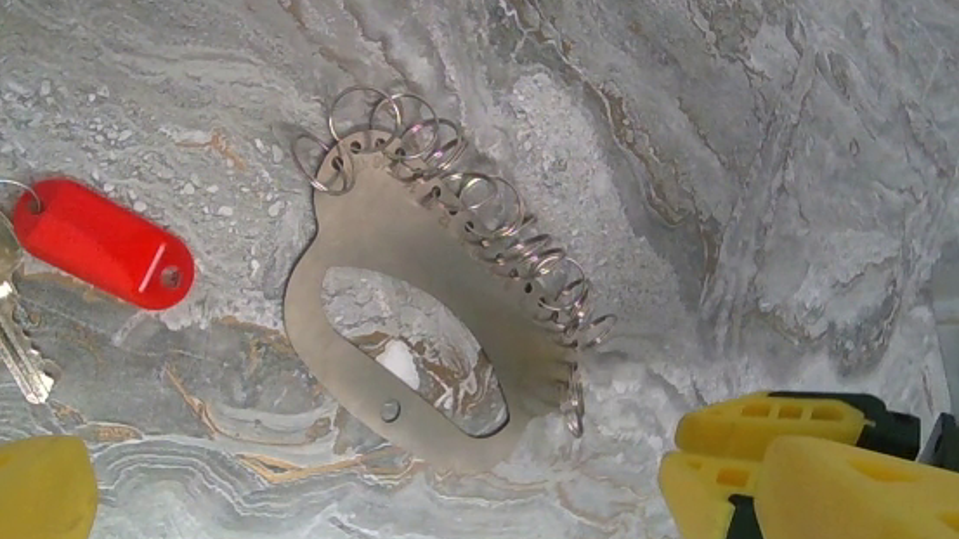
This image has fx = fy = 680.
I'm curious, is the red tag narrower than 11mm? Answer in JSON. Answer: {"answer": false}
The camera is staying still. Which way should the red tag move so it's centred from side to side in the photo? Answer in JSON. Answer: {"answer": "right"}
